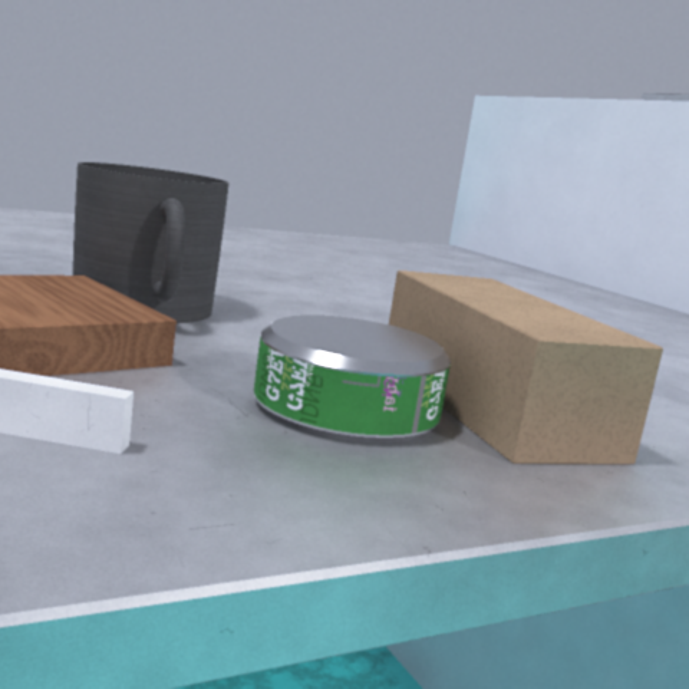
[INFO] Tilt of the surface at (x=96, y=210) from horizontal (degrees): 89 deg
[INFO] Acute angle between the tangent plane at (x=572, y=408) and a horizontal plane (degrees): 90 deg
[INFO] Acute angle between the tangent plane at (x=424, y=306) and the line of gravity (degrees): 0 deg
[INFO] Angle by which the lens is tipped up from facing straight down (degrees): 76 deg
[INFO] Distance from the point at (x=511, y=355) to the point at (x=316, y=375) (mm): 82 mm
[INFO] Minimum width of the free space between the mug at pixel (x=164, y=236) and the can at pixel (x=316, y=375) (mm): 89 mm
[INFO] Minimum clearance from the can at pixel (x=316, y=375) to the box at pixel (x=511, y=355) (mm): 10 mm
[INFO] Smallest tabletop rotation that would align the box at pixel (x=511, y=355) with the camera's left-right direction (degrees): 71 deg
